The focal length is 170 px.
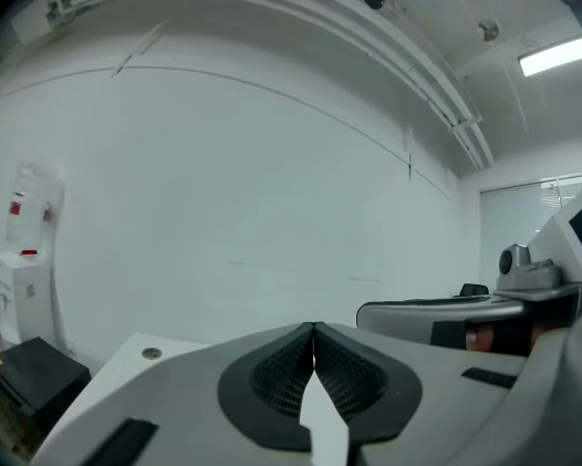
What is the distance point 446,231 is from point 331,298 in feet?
5.639

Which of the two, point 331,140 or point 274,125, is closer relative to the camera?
point 274,125

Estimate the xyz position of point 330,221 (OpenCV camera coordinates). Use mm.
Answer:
(235, -68, 985)

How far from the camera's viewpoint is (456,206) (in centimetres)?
164.6

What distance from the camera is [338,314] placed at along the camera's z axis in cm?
95.8

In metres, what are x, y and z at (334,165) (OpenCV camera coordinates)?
(0.277, -0.445, 1.025)

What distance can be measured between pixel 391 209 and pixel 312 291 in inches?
34.74

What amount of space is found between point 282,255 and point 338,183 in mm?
575

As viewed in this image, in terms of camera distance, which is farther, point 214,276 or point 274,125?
point 274,125

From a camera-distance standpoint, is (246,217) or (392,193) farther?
(392,193)

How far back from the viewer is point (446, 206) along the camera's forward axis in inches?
59.92

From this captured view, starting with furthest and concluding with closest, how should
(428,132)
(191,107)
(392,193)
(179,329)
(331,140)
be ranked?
(428,132), (392,193), (331,140), (191,107), (179,329)

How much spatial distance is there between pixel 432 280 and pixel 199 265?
1.996 meters

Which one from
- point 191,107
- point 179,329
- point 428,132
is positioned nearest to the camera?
point 179,329

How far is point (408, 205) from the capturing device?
1250 millimetres

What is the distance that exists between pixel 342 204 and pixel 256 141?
2.092 ft

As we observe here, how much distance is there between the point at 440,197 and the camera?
4.873 ft

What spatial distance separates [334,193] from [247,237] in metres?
0.588

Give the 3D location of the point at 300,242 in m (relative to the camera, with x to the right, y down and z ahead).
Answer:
(0.051, 0.055, 0.918)

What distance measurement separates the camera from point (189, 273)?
2.421ft

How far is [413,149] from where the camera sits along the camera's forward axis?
1363 mm

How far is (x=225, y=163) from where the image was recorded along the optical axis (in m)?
0.821

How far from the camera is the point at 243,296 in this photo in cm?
80.6
